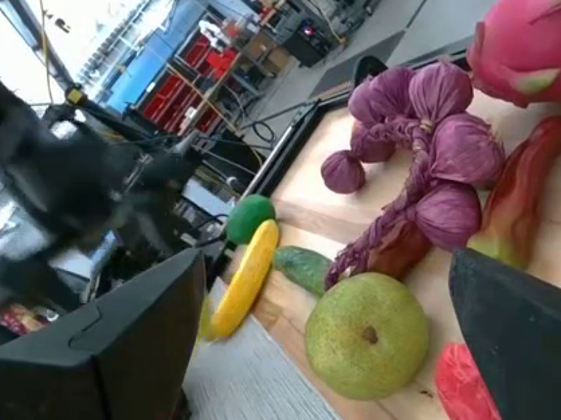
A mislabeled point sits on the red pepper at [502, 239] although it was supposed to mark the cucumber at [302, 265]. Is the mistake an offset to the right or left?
right
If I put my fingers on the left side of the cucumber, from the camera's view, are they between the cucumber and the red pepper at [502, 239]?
no
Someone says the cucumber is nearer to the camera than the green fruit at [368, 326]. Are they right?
no
